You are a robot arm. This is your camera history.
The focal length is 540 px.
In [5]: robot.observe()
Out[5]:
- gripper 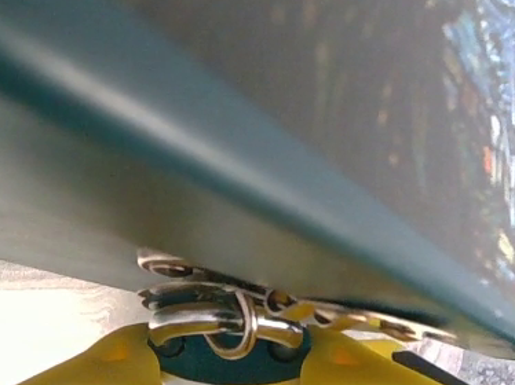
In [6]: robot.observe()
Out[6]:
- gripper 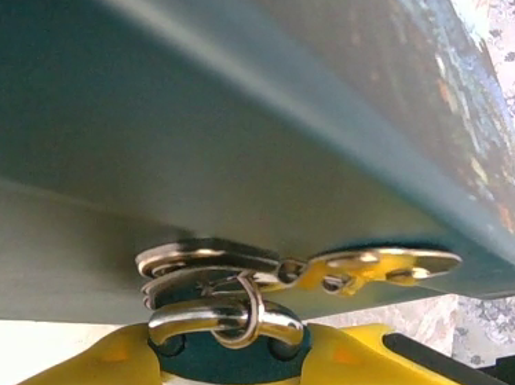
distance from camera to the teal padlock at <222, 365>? 8.0 cm.
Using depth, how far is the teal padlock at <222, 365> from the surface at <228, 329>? 0.6 cm.
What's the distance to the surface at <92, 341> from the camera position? 17.6 cm.
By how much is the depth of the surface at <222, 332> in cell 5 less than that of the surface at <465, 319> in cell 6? 52.1 cm.
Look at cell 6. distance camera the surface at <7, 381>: 15.0 cm.
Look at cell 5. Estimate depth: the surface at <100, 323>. 15.4 cm.
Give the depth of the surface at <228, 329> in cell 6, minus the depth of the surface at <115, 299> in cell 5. -8.0 cm.
